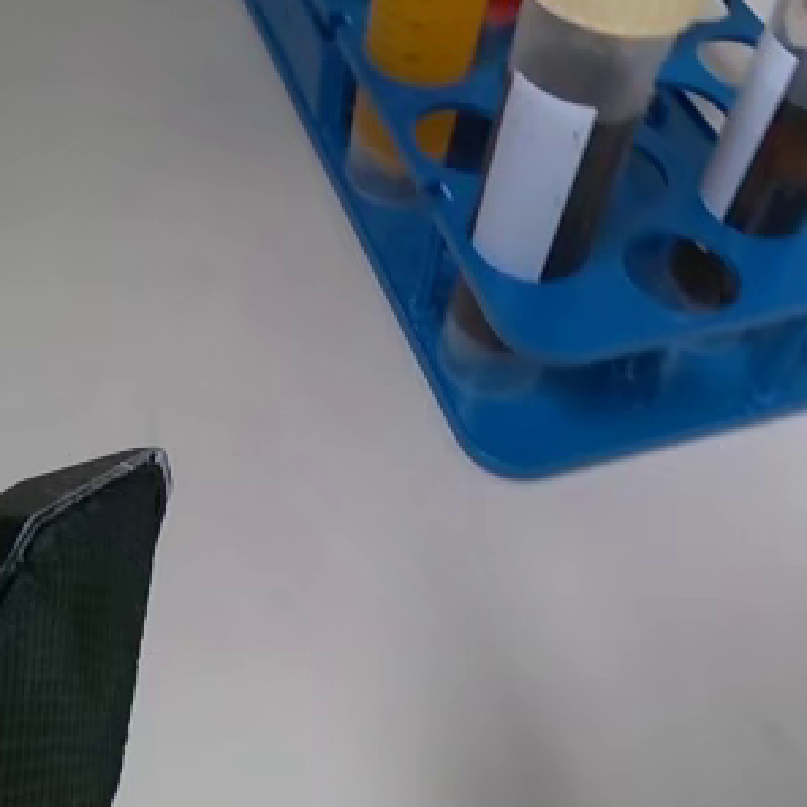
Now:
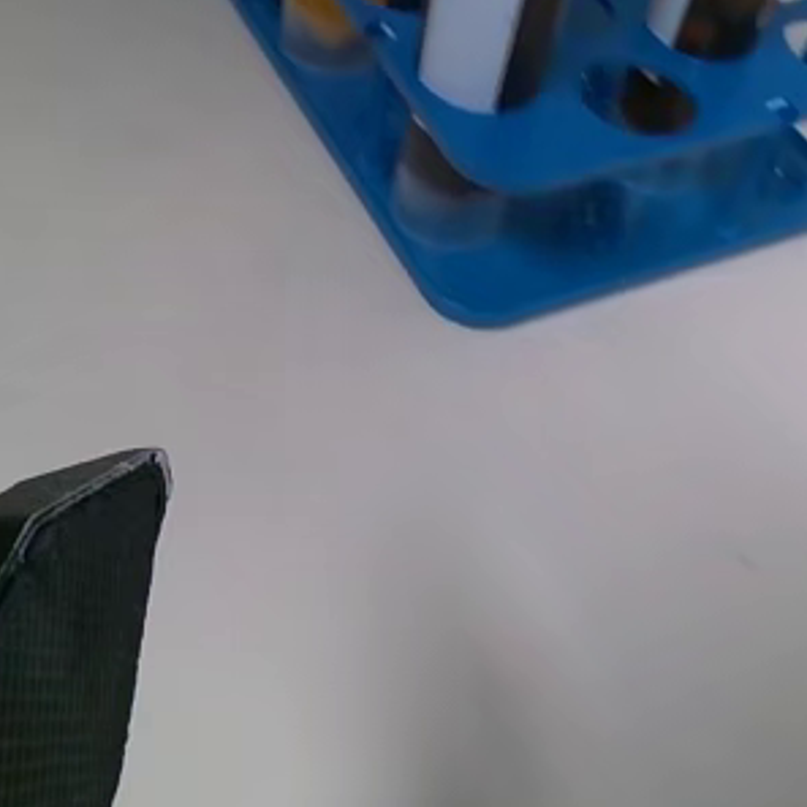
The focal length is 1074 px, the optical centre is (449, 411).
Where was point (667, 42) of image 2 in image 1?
[717, 216]
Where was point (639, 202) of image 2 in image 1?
[680, 358]
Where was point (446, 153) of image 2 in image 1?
[490, 320]
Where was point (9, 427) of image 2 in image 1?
hidden
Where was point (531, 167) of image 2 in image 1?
[571, 338]
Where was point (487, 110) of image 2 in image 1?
[533, 279]
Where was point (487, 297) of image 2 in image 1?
[521, 449]
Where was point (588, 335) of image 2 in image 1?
[618, 493]
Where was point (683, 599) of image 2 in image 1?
[687, 778]
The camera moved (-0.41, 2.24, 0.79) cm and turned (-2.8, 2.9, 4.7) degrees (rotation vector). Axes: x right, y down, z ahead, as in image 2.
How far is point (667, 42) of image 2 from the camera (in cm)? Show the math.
Same point in image 1: (717, 216)
Lens distortion: small
With the camera's turn undone = (717, 216) rotated by (2.8, -2.9, -4.7) degrees = (644, 145)
Parallax in y = 145 - 42 = 103 px
Pixels from centre = 145 - 411 = -266 px
Depth = (focal length · move down - pixels from centre · move ahead) / parallax = (1074 · 2.24 - (-266) · 0.79) / 103 = (2405.76 - (-210.14)) / 103 = 2615.9 / 103 = 25.4 cm
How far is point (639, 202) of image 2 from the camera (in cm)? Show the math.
Same point in image 1: (680, 358)
Lens distortion: small
With the camera's turn undone = (680, 358) rotated by (2.8, -2.9, -4.7) degrees = (617, 290)
Parallax in y = 290 - 202 = 88 px
Pixels from centre = 290 - 411 = -121 px
Depth = (focal length · move down - pixels from centre · move ahead) / parallax = (1074 · 2.24 - (-121) · 0.79) / 88 = (2405.76 - (-95.59)) / 88 = 2501.35 / 88 = 28.4 cm
